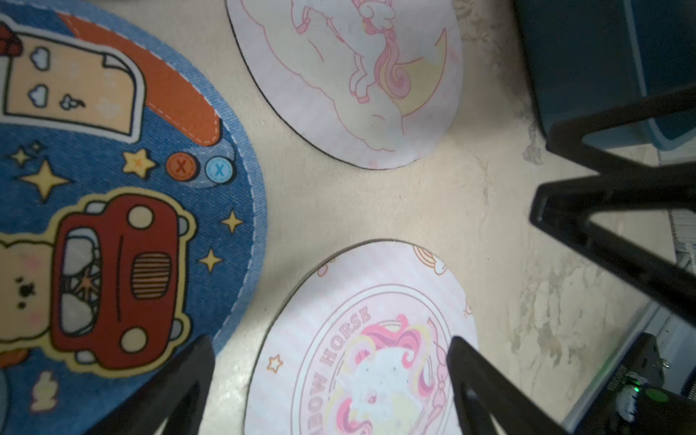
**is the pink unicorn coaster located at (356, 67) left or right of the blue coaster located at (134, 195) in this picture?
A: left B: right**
B

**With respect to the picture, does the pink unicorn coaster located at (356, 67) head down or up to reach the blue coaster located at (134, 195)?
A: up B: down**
B

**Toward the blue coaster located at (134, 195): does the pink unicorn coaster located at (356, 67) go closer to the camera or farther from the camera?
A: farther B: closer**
B

